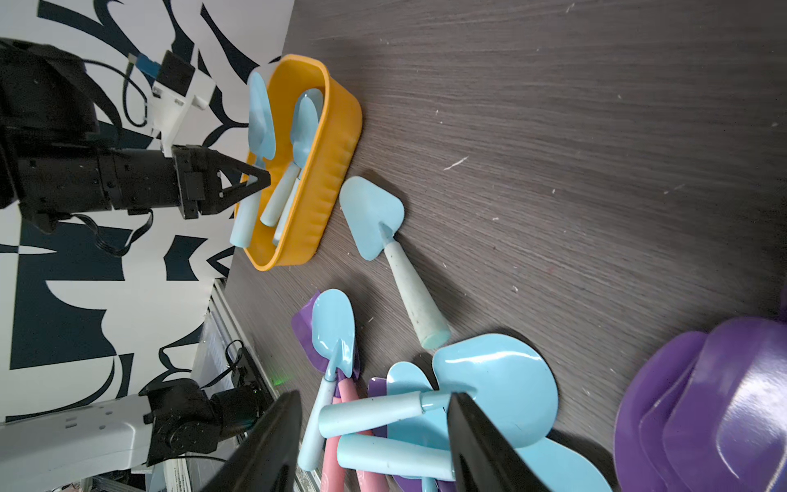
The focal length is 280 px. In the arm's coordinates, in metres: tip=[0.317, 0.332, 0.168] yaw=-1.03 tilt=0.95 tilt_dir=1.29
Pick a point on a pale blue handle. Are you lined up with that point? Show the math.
Pale blue handle: at (365, 414)
Spot straight below the gripper: (380, 405)
Error right in the picture ≈ -0.119 m
Error up in the picture ≈ -0.059 m
Picture right, in the arm's axes = (cos(yaw), sin(yaw)) = (cos(-1.03), sin(-1.03)) = (0.515, -0.857)
Picture up, in the arm's axes = (-sin(yaw), cos(yaw)) = (0.857, 0.515)
Move = error right × picture right + error up × picture up = -0.119 × (0.515, -0.857) + (-0.059) × (0.857, 0.515) = (-0.112, 0.072) m
Goal = tip + move = (0.317, 0.332) + (-0.112, 0.072) = (0.205, 0.404) m
Length of the move = √((-0.112)² + 0.072²) = 0.133 m
Lined up (within 0.02 m)? 0.133 ≥ 0.02, so no
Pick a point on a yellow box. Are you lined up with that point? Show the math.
Yellow box: at (301, 74)
Spot straight below the gripper: (380, 405)
Error right in the picture ≈ -0.220 m
Error up in the picture ≈ 0.300 m
Picture right, in the arm's axes = (cos(yaw), sin(yaw)) = (cos(-1.03), sin(-1.03)) = (0.515, -0.857)
Picture up, in the arm's axes = (-sin(yaw), cos(yaw)) = (0.857, 0.515)
Move = error right × picture right + error up × picture up = -0.220 × (0.515, -0.857) + 0.300 × (0.857, 0.515) = (0.144, 0.343) m
Goal = tip + move = (0.317, 0.332) + (0.144, 0.343) = (0.461, 0.675) m
Length of the move = √(0.144² + 0.343²) = 0.372 m
Lined up (within 0.02 m)? 0.372 ≥ 0.02, so no
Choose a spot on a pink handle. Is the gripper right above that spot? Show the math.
Pink handle: at (332, 474)
Spot straight below the gripper: (380, 405)
Error right in the picture ≈ -0.185 m
Error up in the picture ≈ -0.133 m
Picture right, in the arm's axes = (cos(yaw), sin(yaw)) = (cos(-1.03), sin(-1.03)) = (0.515, -0.857)
Picture up, in the arm's axes = (-sin(yaw), cos(yaw)) = (0.857, 0.515)
Move = error right × picture right + error up × picture up = -0.185 × (0.515, -0.857) + (-0.133) × (0.857, 0.515) = (-0.209, 0.090) m
Goal = tip + move = (0.317, 0.332) + (-0.209, 0.090) = (0.108, 0.422) m
Length of the move = √((-0.209)² + 0.090²) = 0.228 m
Lined up (within 0.02 m)? 0.228 ≥ 0.02, so no
